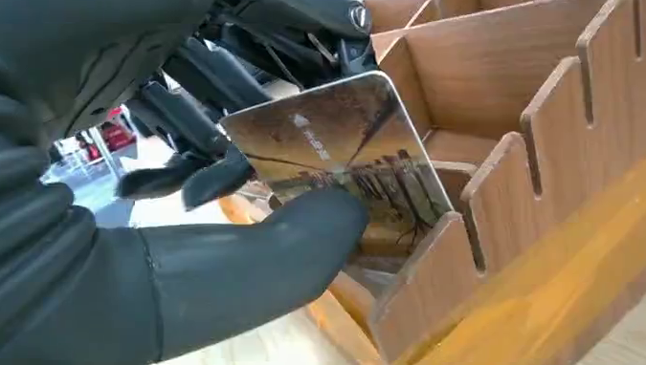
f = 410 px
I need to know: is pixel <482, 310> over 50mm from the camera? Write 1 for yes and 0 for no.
1

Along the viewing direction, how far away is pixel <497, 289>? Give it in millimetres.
108mm.

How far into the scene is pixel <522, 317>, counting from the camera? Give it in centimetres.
11.6cm.

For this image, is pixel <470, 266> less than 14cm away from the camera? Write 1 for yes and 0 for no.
1

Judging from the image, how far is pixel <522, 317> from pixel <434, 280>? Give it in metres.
0.041m.

